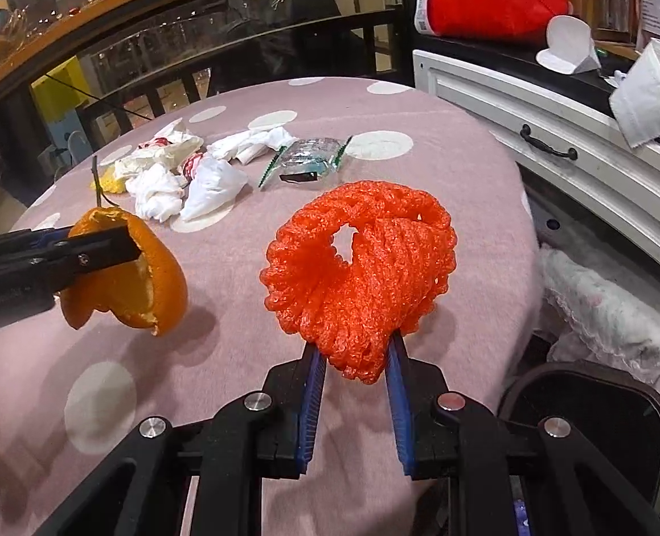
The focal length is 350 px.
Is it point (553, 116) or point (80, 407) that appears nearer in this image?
point (80, 407)

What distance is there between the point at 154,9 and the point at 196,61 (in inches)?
15.52

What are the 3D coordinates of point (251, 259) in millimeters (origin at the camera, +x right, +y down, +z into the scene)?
(-58, -6, 252)

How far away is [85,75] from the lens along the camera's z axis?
100.0cm

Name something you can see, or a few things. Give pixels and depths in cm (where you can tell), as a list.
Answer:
- orange-red foam fruit net (361, 259)
- dark bin (589, 407): 30.1 cm

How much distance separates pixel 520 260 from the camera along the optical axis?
20.0 cm

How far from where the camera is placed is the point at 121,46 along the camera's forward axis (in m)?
0.987

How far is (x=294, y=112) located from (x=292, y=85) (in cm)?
16.2

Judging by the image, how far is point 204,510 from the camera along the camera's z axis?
0.159ft

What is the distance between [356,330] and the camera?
0.105 m

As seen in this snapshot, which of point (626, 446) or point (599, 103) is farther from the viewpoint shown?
point (599, 103)

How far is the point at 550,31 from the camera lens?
1.215ft

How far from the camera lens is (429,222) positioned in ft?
0.434

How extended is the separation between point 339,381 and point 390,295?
0.081 m

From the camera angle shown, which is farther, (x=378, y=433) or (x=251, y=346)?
(x=251, y=346)

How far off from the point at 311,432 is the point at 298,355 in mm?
106

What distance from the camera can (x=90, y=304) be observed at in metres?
0.152

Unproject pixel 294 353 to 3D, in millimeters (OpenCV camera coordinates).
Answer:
(-20, 47, 189)
